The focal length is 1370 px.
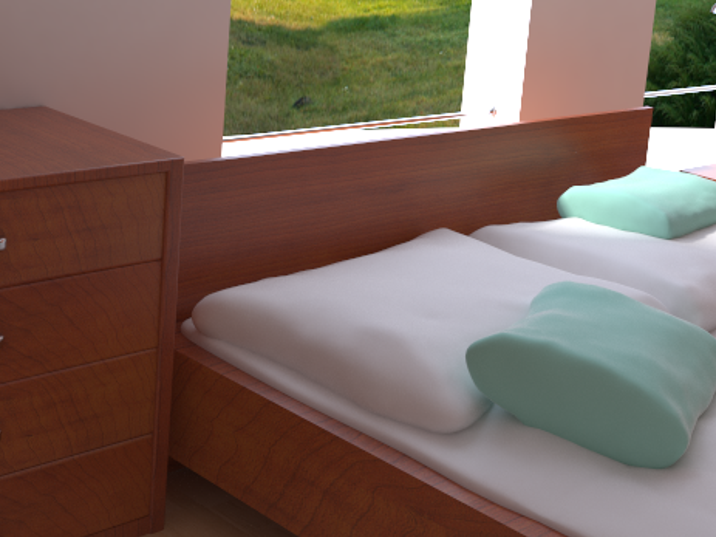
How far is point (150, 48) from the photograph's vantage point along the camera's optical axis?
8.20ft

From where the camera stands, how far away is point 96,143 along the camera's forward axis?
2150 mm

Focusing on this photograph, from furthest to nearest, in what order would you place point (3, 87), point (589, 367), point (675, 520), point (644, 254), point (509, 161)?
point (509, 161)
point (644, 254)
point (3, 87)
point (589, 367)
point (675, 520)

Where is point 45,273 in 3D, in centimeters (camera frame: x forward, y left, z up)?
(200, 45, 0)

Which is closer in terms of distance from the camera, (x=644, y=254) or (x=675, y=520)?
(x=675, y=520)

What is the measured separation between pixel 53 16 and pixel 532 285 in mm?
951

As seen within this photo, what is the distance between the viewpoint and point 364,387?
6.68 ft

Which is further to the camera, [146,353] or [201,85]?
[201,85]

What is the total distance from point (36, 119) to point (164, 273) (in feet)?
1.21

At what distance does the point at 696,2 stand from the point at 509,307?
4144 mm

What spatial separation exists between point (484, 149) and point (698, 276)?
546 mm

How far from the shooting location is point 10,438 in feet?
6.69

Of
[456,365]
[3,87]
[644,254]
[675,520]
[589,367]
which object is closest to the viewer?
[675,520]

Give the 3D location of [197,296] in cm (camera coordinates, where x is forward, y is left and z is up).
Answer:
(241, 28, -5)

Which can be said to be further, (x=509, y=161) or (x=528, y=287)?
(x=509, y=161)

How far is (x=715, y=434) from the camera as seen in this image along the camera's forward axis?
198 cm

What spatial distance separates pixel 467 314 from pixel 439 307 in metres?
0.05

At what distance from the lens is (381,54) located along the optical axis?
18.1 feet

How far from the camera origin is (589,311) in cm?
214

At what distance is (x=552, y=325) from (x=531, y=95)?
1.35 meters

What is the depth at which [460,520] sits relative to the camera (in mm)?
1843

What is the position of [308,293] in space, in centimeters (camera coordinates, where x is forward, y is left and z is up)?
(225, 8, -4)

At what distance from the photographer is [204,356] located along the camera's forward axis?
2255 millimetres
